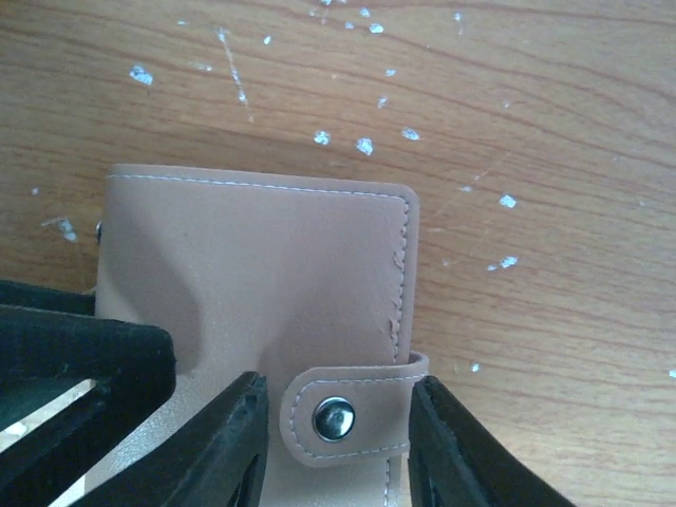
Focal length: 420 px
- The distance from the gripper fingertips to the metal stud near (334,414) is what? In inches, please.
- 0.3 inches
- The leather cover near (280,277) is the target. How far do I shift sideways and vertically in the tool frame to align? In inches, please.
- 0.6 inches left; 0.9 inches up
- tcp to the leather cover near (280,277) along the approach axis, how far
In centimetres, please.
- 1.3 centimetres
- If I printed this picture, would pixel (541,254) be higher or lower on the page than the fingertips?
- higher
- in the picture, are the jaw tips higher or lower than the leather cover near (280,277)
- lower
